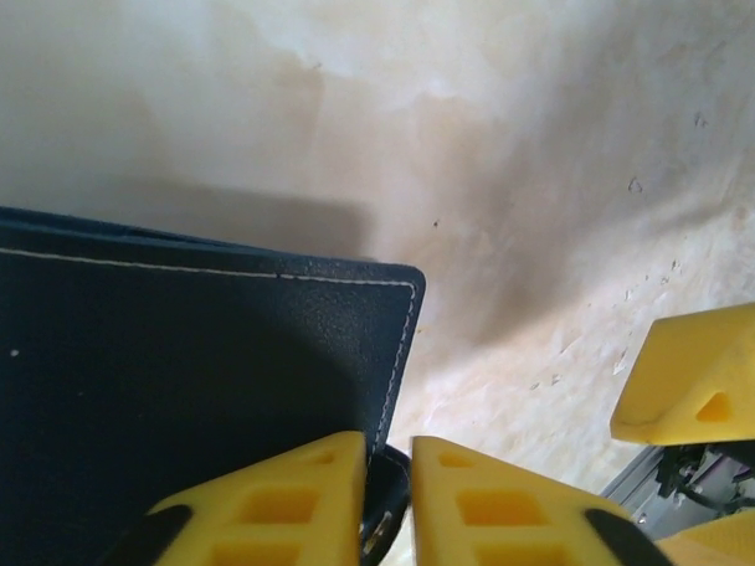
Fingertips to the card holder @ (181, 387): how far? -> Approx. 0.041 metres.
